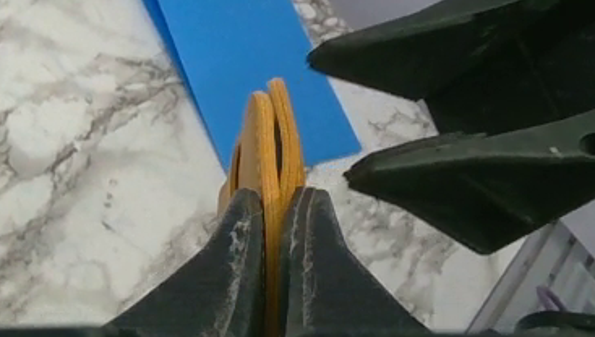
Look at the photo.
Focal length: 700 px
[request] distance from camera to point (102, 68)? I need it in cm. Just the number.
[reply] 56
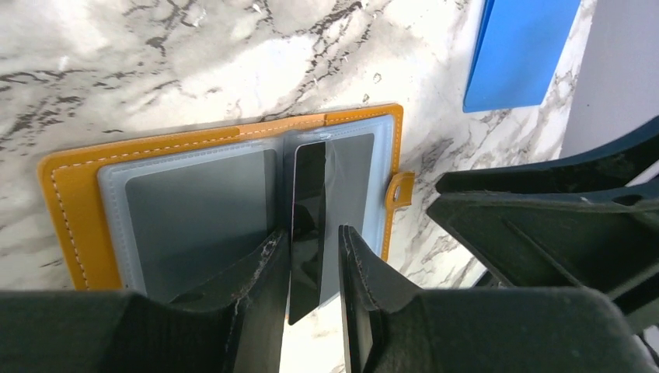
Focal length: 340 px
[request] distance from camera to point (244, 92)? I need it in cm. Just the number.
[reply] 12
